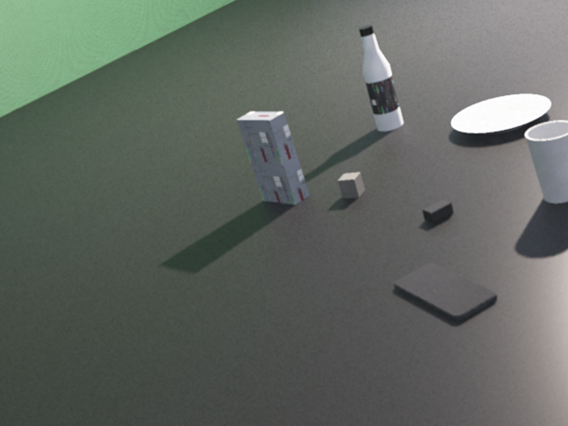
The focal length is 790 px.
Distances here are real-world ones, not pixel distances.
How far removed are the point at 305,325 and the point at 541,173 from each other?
439 mm

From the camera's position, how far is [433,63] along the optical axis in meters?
2.163

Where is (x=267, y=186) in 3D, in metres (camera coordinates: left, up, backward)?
(0.032, 0.053, -1.561)

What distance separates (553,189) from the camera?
120.8 centimetres

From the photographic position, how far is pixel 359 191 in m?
1.470

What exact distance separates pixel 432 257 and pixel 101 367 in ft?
1.709

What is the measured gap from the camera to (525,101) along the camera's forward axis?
1.633 metres

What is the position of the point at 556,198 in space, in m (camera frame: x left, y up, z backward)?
(-0.423, 0.022, -1.215)

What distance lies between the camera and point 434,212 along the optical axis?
127.5 centimetres

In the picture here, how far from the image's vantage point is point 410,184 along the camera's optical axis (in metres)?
1.454

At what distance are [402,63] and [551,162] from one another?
1.131 metres

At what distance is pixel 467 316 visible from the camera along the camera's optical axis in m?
1.008

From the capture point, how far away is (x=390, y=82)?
172.8 cm

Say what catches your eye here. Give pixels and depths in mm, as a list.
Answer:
- box (273, 157): 1502 mm
- bottle (380, 83): 1719 mm
- plate (500, 114): 1634 mm

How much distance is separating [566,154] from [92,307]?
821 millimetres
